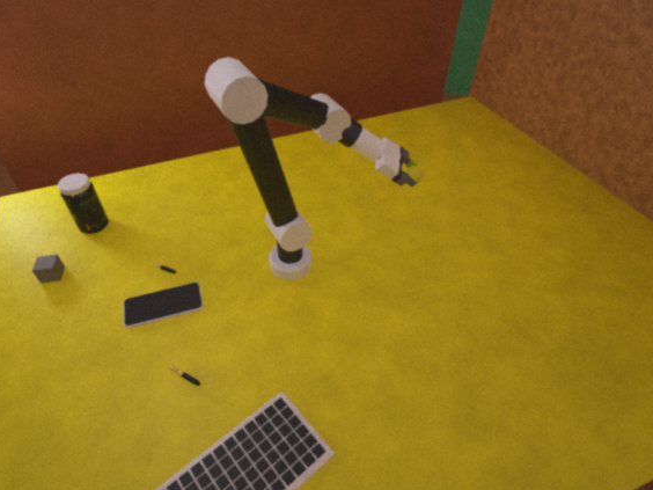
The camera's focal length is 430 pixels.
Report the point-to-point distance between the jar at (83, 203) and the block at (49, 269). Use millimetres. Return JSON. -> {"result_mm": 161}
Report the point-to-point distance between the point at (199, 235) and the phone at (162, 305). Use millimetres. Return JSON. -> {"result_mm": 211}
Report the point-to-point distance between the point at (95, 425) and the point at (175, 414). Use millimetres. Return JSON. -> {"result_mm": 126}
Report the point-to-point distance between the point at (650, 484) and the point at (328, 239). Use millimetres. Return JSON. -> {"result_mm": 1189}
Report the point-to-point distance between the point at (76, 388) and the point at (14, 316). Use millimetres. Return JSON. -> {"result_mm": 237}
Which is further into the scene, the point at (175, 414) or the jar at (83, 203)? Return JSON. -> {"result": "jar at (83, 203)"}
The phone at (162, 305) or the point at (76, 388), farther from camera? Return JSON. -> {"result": "phone at (162, 305)"}
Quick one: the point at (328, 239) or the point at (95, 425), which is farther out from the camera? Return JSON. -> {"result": "point at (328, 239)"}
